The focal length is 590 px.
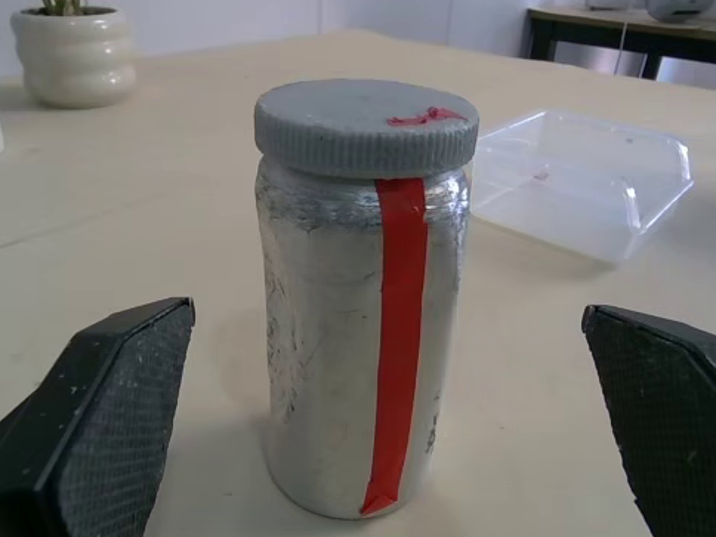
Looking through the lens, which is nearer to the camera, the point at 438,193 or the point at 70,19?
the point at 438,193

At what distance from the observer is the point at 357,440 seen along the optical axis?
5.60 inches

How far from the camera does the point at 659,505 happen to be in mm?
78

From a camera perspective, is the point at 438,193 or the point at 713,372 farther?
the point at 438,193

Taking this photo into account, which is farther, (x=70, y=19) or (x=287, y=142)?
(x=70, y=19)

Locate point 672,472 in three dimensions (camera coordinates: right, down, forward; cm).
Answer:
(4.1, 2.7, 7.5)

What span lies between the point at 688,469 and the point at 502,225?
0.918 feet

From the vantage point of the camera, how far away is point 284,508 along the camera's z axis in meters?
0.164

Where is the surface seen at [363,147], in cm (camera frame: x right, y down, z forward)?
(0.1, -2.3, 11.0)

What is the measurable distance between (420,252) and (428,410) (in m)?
0.047

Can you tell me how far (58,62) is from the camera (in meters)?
0.513

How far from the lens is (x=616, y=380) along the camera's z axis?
0.091 meters

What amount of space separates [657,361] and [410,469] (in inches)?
3.53

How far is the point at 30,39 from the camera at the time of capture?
1.649ft

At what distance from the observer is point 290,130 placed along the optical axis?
0.114 meters

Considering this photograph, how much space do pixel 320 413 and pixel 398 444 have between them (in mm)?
22

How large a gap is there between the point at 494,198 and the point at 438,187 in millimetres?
252

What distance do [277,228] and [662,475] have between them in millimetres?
83

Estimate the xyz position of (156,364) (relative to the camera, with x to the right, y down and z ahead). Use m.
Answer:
(-0.029, 0.014, 0.083)

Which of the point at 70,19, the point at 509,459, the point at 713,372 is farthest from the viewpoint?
the point at 70,19

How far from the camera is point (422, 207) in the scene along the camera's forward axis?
4.64 inches

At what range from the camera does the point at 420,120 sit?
0.118 m

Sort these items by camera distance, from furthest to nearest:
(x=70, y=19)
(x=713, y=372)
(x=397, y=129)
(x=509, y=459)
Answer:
(x=70, y=19), (x=509, y=459), (x=397, y=129), (x=713, y=372)
